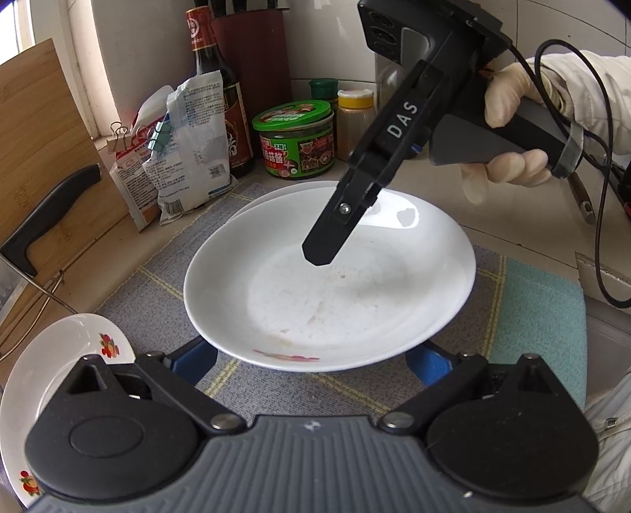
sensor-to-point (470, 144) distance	0.15 m
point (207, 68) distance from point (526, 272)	0.41 m
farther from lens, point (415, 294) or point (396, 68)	Point (396, 68)
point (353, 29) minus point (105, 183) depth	0.07 m
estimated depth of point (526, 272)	0.22 m
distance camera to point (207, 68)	0.28 m
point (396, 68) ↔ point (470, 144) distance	0.23 m
